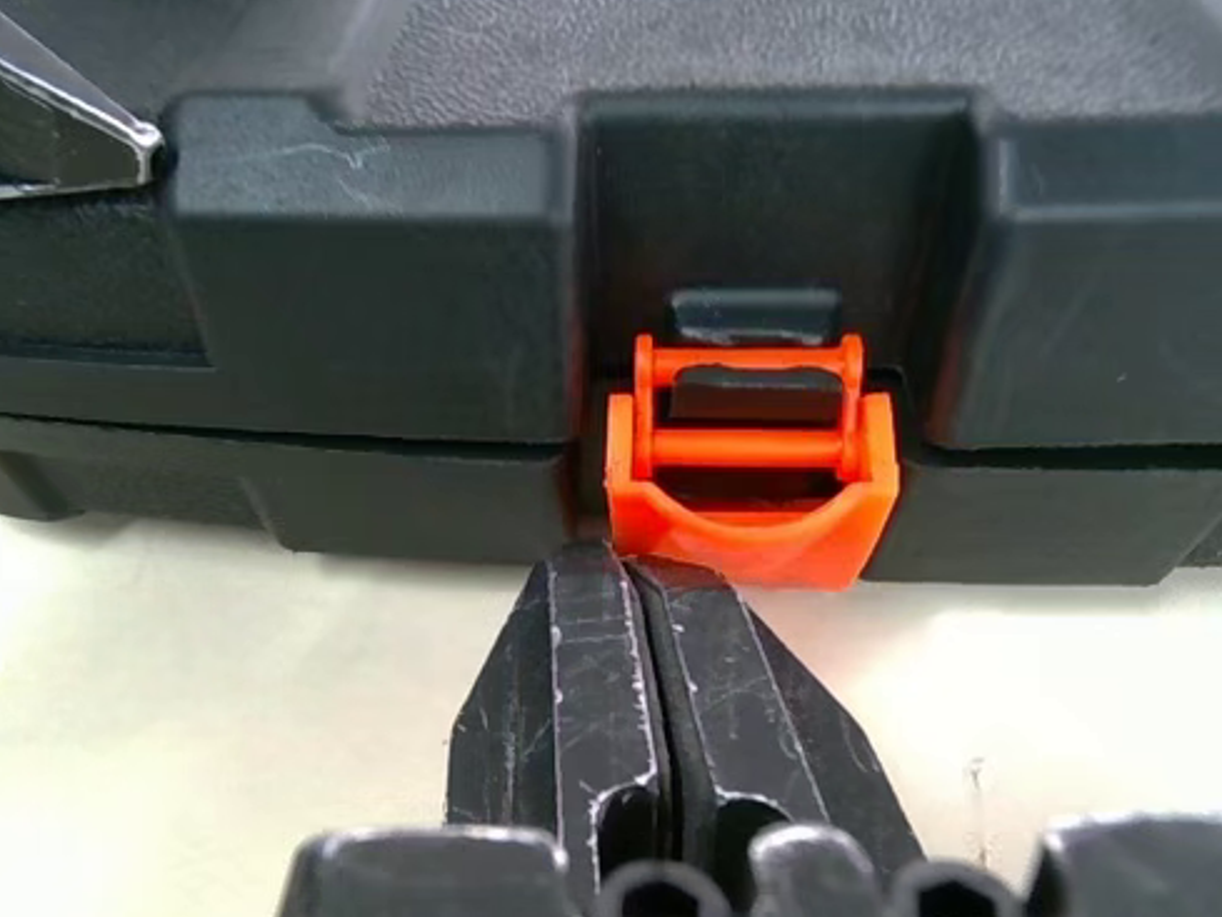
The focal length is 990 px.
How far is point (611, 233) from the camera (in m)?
0.098
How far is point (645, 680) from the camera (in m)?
0.070
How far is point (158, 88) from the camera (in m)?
0.096
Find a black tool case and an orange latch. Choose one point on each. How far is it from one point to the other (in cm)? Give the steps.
Black tool case: pixel (298, 246), depth ≈ 9.1 cm
Orange latch: pixel (815, 538), depth ≈ 9.9 cm
Offset across the image ≈ 5.7 cm
Depth offset = 9.9 − 9.1 = 0.8 cm
Distance = √(offset across the image² + depth offset²) = √(5.7² + 0.8²) = 5.8 cm
